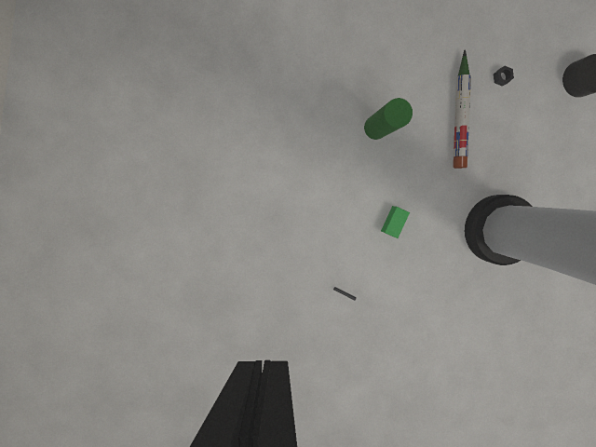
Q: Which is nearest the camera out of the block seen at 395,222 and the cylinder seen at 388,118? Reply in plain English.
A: Depth-wise, of the block seen at 395,222 and the cylinder seen at 388,118, the nearer is the cylinder.
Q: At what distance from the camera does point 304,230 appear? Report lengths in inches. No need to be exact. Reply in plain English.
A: The estimated depth of point 304,230 from the camera is 17 in.
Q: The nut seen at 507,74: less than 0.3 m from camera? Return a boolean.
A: False
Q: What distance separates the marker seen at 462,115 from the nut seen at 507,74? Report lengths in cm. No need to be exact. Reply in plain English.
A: distance from the marker seen at 462,115 to the nut seen at 507,74 is roughly 8 cm
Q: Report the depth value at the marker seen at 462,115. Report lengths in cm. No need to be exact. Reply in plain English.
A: From the viewpoint of this photo, the marker seen at 462,115 is 43 cm away.
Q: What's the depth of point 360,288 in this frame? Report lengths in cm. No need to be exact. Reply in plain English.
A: Seen from the camera, point 360,288 lies at a depth of 45 cm.
